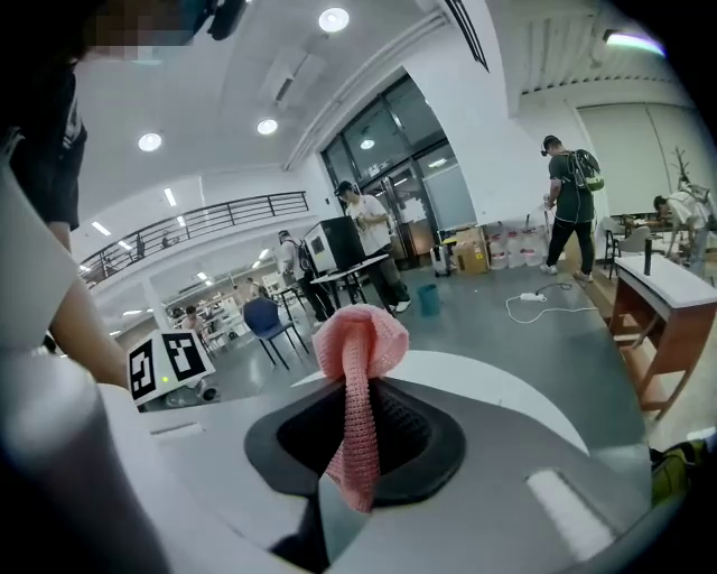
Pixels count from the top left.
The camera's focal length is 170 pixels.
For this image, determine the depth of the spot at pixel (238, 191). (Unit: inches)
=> Close to 159.8 in.
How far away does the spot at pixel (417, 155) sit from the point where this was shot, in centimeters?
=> The camera is 309.2 cm from the spot at pixel (417, 155).
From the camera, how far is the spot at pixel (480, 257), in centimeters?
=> Estimated at 232.1 cm.
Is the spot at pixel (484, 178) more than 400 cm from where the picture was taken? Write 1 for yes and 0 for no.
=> 0
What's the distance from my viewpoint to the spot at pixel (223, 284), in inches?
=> I'd estimate 171.2 in.
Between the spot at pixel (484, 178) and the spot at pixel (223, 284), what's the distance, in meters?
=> Estimated: 6.908 m.
